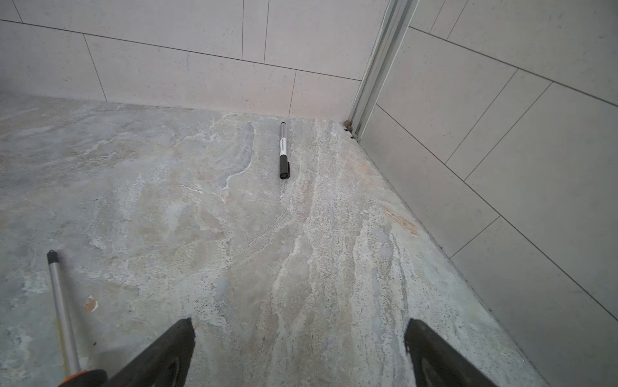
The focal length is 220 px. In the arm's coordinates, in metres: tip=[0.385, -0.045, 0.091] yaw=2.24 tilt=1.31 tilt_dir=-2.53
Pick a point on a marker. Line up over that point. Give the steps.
Marker: at (284, 164)
Spot straight below the gripper: (276, 376)
Error right in the image: about -0.006 m, ignoring height (the point only appears right of the landing spot because of the viewpoint)
Error up in the image: about 0.225 m
Image right, in the arm's axes = (cos(yaw), sin(yaw)) = (cos(2.24), sin(2.24)) = (-0.620, 0.784)
Image up, in the arm's axes = (-sin(yaw), cos(yaw)) = (-0.784, -0.620)
Move = error right * image right + error up * image up = -0.006 * (-0.620, 0.784) + 0.225 * (-0.784, -0.620) = (-0.173, -0.144) m
Target = tip + move = (0.385, -0.045) + (-0.173, -0.144) = (0.212, -0.189) m
Distance to move = sqrt((-0.173)^2 + (-0.144)^2) = 0.225 m
Lined up before the move (within 0.02 m)? 0.225 >= 0.02, so no
